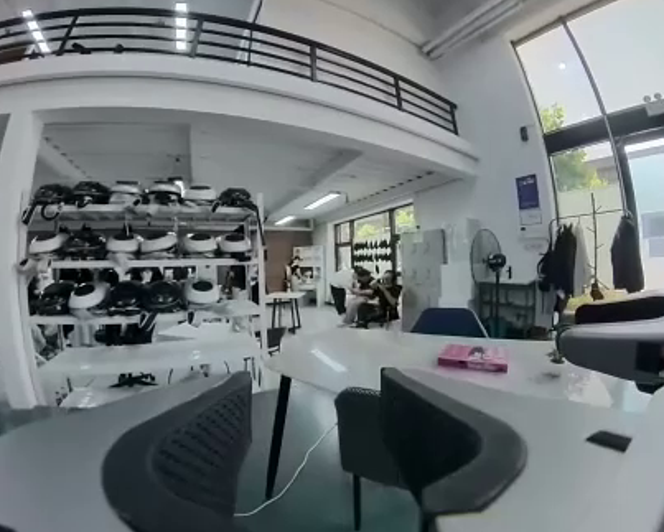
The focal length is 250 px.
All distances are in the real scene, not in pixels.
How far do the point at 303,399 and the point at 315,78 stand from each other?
3329 millimetres

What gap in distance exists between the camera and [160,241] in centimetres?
176.0

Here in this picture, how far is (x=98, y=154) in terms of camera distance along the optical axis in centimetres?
239.1

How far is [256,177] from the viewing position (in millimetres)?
4032

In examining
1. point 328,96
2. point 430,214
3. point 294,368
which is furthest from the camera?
point 430,214

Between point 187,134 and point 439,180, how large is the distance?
4097 millimetres

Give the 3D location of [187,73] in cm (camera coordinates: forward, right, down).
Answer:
(151.7, -118.0, -158.8)

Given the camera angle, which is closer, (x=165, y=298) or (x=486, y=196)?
(x=165, y=298)

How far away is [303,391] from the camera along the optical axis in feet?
7.044

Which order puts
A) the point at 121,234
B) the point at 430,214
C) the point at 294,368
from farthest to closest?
the point at 430,214
the point at 121,234
the point at 294,368

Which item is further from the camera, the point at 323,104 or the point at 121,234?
the point at 323,104

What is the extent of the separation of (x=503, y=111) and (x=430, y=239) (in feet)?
7.960

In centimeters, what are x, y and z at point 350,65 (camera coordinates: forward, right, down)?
(271.7, 27.8, -265.1)

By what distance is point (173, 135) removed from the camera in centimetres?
245.5

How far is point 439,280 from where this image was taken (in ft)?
13.235

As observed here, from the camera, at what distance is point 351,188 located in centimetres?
519.4

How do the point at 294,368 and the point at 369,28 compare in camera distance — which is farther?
the point at 369,28

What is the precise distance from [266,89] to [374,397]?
95.89 inches

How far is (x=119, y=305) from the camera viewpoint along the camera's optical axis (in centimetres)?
157.8

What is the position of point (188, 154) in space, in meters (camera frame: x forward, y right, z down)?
(2.938, -1.985, -1.552)

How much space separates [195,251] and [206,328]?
4.593ft

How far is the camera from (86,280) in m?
1.798

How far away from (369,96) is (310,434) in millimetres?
3687
